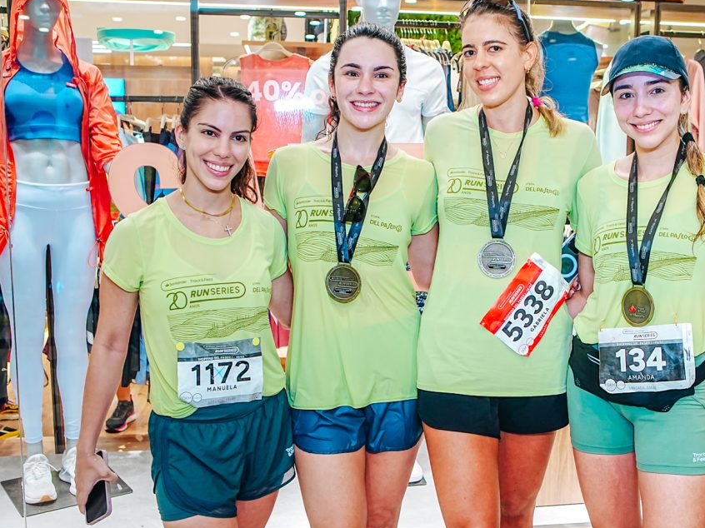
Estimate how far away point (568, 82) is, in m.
3.238
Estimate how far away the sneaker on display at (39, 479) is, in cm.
285.4
